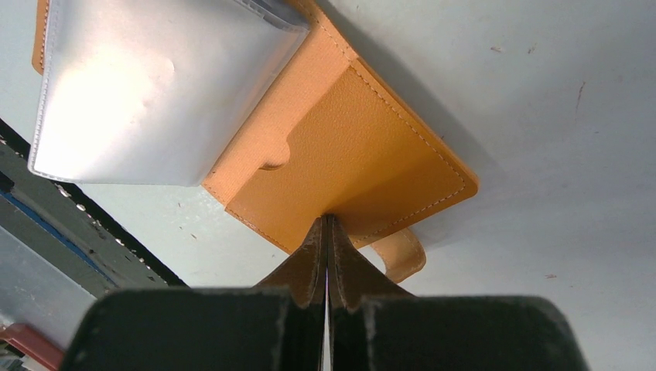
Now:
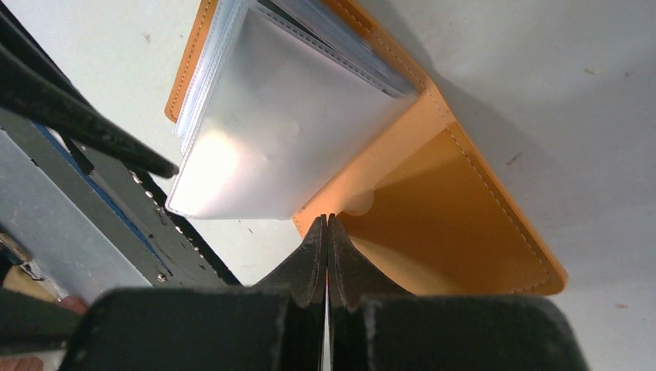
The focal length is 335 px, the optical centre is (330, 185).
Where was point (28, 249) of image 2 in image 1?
out of view
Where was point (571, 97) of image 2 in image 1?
[482, 76]
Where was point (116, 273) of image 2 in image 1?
[61, 294]
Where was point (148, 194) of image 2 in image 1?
[80, 207]
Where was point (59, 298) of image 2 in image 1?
[5, 327]
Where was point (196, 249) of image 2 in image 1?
[141, 260]
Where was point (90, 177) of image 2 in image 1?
[12, 194]
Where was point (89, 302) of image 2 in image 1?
[38, 328]
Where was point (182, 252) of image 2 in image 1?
[127, 265]
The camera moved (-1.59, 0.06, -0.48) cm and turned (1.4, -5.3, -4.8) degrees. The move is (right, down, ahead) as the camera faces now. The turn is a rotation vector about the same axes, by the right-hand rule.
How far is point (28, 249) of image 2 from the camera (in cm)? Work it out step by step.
Match in image 1: out of view, so can't triangulate
Depth by eye: about 47.9 cm
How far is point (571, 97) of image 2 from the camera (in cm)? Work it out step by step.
Match in image 1: (482, 76)
Lens distortion: small
Corrected for the turn = (482, 76) rotated by (-1.4, 5.3, 4.8) degrees = (529, 95)
Shift in x = 529 - 571 = -42 px
Pixels from centre = 529 - 330 = 199 px
Depth = (focal length * move right - pixels from centre * move ahead) / shift = (335 * (-1.59) - 199 * (-0.48)) / (-42) = (-532.65 - (-95.52)) / (-42) = -437.13 / (-42) = 10.4 cm
